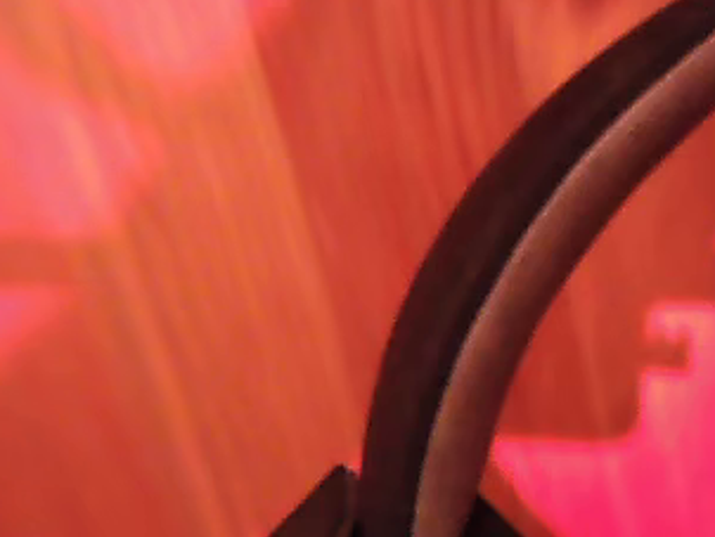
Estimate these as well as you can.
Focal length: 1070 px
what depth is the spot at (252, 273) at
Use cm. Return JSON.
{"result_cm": 22}
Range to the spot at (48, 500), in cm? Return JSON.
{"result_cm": 23}
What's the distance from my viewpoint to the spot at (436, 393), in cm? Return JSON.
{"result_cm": 10}
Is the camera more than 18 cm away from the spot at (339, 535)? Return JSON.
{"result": false}
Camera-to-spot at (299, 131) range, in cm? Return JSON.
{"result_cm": 21}
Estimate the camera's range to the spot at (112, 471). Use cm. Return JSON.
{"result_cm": 23}
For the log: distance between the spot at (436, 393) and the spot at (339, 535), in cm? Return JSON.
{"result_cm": 2}
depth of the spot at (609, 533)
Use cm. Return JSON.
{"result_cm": 22}
